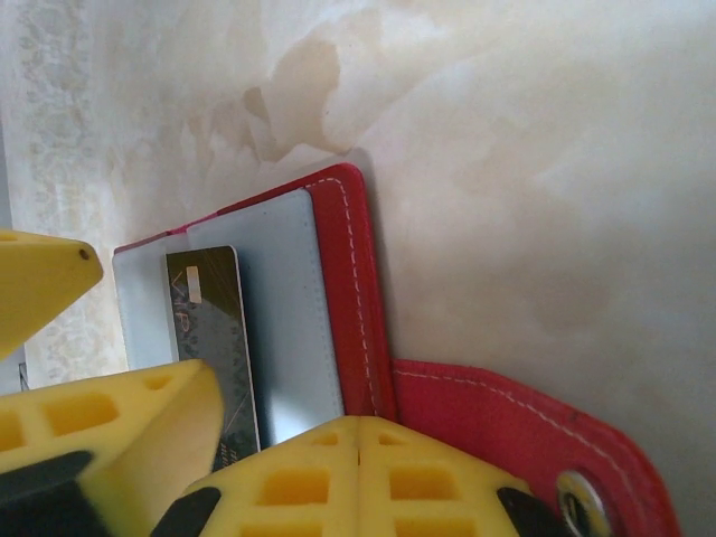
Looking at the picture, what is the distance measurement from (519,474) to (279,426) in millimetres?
63

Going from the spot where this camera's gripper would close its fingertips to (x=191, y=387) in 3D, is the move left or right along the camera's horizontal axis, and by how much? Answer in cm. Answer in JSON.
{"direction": "left", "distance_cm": 3.3}

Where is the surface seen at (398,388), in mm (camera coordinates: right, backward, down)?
(8, -88, 23)

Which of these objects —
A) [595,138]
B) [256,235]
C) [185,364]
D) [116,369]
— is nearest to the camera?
[595,138]

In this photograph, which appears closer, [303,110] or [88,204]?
[303,110]

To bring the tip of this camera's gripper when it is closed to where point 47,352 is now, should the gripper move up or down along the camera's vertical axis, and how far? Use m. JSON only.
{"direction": "down", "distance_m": 0.039}

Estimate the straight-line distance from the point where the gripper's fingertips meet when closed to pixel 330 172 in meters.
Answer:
0.057

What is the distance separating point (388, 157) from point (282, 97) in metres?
0.039

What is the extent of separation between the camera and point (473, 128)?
0.241 feet

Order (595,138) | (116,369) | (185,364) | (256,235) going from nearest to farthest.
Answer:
(595,138), (185,364), (256,235), (116,369)

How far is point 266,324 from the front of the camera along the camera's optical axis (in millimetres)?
112

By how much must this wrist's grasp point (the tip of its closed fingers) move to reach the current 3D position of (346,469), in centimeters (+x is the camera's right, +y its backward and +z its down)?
(-0.3, 2.4, -0.5)

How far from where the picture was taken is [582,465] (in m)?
0.063

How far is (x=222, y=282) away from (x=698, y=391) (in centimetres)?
10.5

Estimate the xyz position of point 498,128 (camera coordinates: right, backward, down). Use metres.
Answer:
(0.023, -0.070, -0.023)

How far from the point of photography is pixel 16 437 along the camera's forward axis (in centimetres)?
6.5

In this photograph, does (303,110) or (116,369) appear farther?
(116,369)

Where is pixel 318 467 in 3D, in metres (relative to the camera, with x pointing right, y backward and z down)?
(-0.006, -0.070, 0.031)

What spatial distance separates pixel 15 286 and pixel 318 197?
11.9 cm

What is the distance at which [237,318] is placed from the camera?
11.7 cm

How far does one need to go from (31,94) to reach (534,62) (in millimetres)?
397

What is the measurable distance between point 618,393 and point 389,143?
58mm

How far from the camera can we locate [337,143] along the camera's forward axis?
97 mm

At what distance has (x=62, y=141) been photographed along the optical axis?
0.278m

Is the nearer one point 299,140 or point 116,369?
point 299,140

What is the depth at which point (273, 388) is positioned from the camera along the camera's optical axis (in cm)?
11.3

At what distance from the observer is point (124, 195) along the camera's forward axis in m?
0.202
